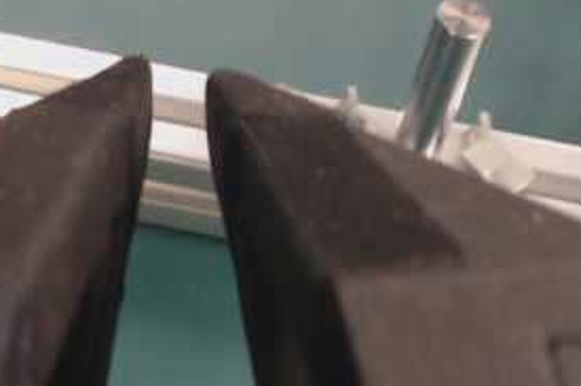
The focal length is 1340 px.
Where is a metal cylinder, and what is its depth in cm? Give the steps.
Location: (461, 26)
Endpoints: (419, 66), (468, 84)
Size in the image = sqrt((468 - 419)**2 + (84 - 66)**2) = 52 px
Actual size ~ 1.2 cm
Distance from the camera = focal length * actual size / size in the image = 1340 * 1.2 / 52 = 30.9 cm
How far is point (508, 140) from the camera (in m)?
0.353
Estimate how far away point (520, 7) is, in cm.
41.5
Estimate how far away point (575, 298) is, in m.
0.078
